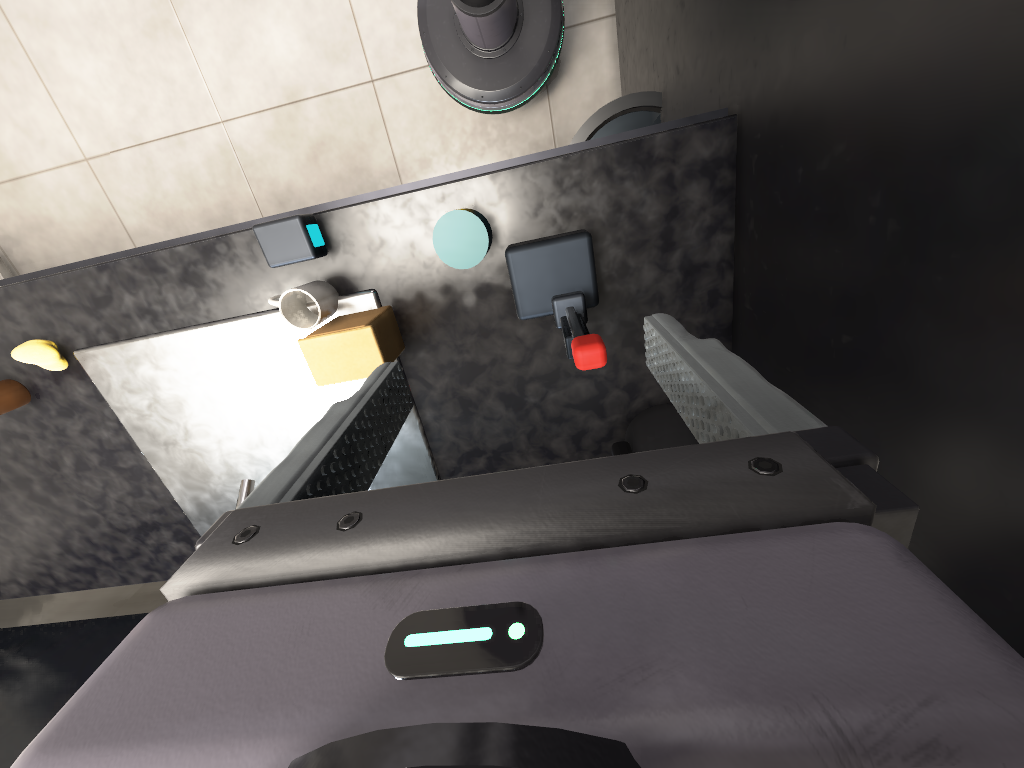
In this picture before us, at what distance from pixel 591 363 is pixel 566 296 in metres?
0.260

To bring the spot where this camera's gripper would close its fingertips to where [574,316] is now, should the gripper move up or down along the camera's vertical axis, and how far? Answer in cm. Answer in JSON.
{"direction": "up", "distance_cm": 10.1}

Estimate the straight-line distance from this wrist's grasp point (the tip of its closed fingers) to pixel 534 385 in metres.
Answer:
0.733

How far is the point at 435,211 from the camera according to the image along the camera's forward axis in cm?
77.0

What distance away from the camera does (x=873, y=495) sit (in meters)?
0.069

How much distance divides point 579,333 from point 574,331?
0.015 m

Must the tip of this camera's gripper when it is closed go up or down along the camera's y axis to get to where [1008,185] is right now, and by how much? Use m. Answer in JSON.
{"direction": "up", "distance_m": 0.145}

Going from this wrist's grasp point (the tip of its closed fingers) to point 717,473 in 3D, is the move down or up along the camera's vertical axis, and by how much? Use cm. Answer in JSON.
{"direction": "down", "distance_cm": 2.4}

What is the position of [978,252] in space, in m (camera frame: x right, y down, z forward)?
(0.396, -0.112, 0.343)

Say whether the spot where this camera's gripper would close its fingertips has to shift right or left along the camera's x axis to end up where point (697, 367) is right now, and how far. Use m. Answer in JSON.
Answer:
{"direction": "right", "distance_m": 0.052}

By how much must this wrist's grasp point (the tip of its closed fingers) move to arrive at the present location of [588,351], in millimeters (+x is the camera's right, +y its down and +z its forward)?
(88, -30, 301)

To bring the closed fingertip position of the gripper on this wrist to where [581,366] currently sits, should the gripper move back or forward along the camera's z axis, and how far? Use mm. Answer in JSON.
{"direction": "forward", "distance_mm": 310}

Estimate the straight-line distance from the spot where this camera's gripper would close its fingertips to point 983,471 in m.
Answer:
0.474

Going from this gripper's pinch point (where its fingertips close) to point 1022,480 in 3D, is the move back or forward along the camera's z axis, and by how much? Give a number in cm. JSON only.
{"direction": "forward", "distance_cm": 15.3}

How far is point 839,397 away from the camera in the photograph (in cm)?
54.7

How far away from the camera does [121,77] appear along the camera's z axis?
4.794ft

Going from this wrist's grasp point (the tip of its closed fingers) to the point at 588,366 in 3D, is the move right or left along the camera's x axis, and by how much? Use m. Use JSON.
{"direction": "right", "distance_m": 0.089}

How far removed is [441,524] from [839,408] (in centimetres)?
66.6

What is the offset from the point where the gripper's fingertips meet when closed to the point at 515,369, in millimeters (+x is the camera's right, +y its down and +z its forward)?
(3, -23, 716)

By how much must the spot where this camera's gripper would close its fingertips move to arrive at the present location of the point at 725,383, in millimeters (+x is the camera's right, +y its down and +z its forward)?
(54, 9, -76)
